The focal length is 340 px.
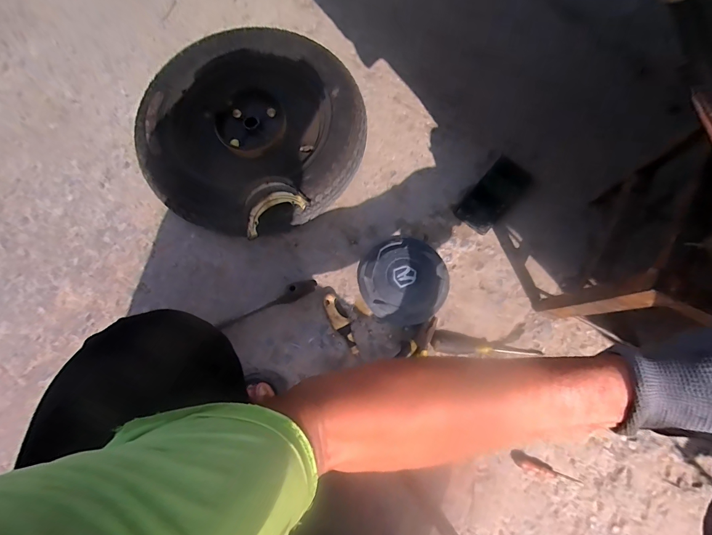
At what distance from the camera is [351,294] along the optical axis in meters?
0.660

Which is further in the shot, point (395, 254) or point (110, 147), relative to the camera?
point (110, 147)

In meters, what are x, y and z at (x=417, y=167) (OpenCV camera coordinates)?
(0.128, -0.206, 0.713)

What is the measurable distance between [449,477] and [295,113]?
731 mm

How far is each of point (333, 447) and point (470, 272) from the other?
0.489 metres

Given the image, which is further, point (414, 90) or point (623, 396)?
point (414, 90)

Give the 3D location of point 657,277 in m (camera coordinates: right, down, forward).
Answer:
(0.331, 0.010, 0.378)

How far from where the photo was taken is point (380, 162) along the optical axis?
716mm

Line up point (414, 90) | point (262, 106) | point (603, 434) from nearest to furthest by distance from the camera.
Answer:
point (603, 434)
point (262, 106)
point (414, 90)

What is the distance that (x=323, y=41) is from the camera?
808 mm

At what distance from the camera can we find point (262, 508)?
185mm

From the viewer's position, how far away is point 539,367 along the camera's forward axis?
0.778 feet

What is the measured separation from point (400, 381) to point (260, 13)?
0.941 metres

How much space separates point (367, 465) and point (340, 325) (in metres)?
0.362

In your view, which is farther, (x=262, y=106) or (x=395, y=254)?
(x=262, y=106)

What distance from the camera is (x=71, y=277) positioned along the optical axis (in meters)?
0.678

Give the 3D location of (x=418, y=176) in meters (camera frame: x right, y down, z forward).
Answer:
(0.128, -0.186, 0.703)

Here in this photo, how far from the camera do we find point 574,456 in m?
0.586

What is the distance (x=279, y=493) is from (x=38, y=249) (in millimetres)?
795

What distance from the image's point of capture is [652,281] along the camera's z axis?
37.9cm

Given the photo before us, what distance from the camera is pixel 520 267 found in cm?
66.7

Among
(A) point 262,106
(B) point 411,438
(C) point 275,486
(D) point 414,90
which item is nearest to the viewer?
(C) point 275,486

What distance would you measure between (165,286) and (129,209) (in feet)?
0.596
